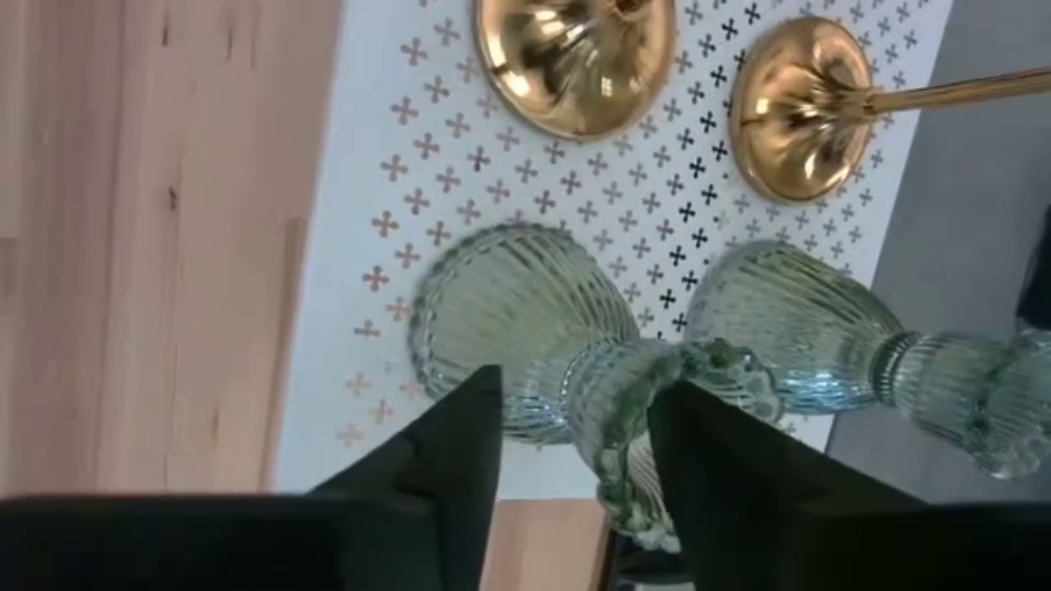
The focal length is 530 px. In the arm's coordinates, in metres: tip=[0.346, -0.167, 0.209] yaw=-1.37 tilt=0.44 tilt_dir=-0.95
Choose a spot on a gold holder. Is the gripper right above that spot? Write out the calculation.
Gold holder: pixel (575, 51)
Where the gripper would land: (516, 347)
Error right in the image: about 0.027 m
Error up in the image: about 0.080 m
Image right, in the arm's axes = (cos(yaw), sin(yaw)) = (cos(-1.37), sin(-1.37)) = (0.199, -0.980)
Image up, in the arm's axes = (-sin(yaw), cos(yaw)) = (0.980, 0.199)
Move = error right * image right + error up * image up = 0.027 * (0.199, -0.980) + 0.080 * (0.980, 0.199) = (0.084, -0.011) m
New position = tip + move = (0.346, -0.167) + (0.084, -0.011) = (0.430, -0.178) m
Distance to move = sqrt(0.084^2 + (-0.011)^2) = 0.085 m
Lined up (within 0.02 m)? 0.085 >= 0.02, so no
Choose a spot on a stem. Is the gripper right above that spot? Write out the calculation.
Stem: pixel (1023, 82)
Where the gripper would land: (516, 347)
Error right in the image: about 0.126 m
Error up in the image: about 0.068 m
Image right, in the arm's axes = (cos(yaw), sin(yaw)) = (cos(-1.37), sin(-1.37)) = (0.199, -0.980)
Image up, in the arm's axes = (-sin(yaw), cos(yaw)) = (0.980, 0.199)
Move = error right * image right + error up * image up = 0.126 * (0.199, -0.980) + 0.068 * (0.980, 0.199) = (0.092, -0.110) m
New position = tip + move = (0.346, -0.167) + (0.092, -0.110) = (0.438, -0.277) m
Distance to move = sqrt(0.092^2 + (-0.110)^2) = 0.143 m
Lined up (within 0.02 m)? 0.143 >= 0.02, so no
